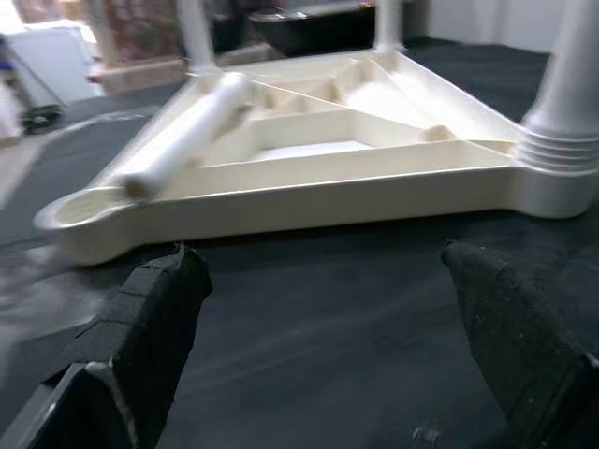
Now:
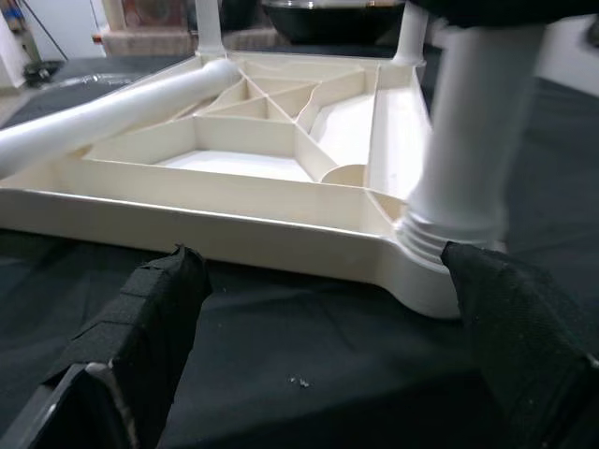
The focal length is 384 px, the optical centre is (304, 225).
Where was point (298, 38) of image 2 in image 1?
[291, 49]
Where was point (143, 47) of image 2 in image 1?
[141, 79]
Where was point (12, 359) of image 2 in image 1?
hidden
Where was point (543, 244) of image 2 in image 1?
out of view
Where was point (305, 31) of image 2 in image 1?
[299, 40]
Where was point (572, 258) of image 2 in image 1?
out of view
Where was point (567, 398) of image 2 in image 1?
on the gripper
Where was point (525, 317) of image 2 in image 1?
on the gripper
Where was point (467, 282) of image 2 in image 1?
on the gripper
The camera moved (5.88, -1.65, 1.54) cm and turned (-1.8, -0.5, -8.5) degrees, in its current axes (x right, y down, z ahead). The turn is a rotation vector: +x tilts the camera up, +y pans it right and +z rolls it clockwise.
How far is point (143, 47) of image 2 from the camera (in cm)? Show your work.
Match in image 1: (141, 79)
Lens distortion: small
With the camera's turn undone = (141, 79) rotated by (1.8, 0.5, 8.5) degrees = (167, 43)
Shift in x = 167 − 143 = 24 px
Pixels from centre = 167 − 304 = -137 px
Depth = (focal length × move right − pixels from centre × move ahead) / shift = (384 × 5.88 − (-137) × 1.54) / 24 = (2257.92 − (-210.98)) / 24 = 2468.9 / 24 = 102.9 cm
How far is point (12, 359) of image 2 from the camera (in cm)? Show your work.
Match in image 1: hidden, so can't triangulate
Depth by eye ≈ 17.2 cm
